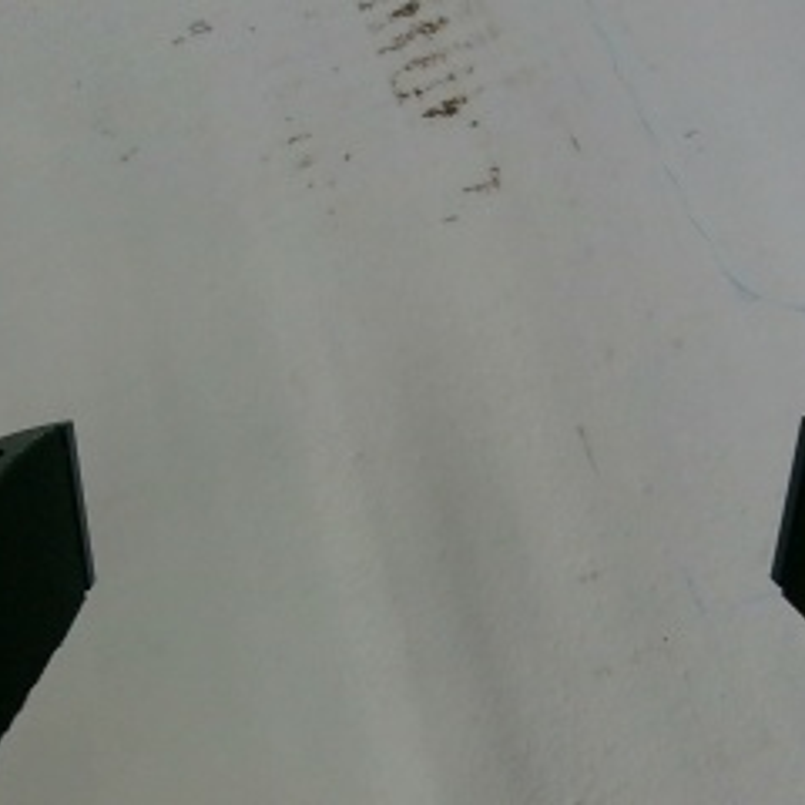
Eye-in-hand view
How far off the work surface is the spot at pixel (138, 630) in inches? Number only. 0.0
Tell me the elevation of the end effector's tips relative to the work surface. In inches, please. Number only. 4.9
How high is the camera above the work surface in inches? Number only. 9.2
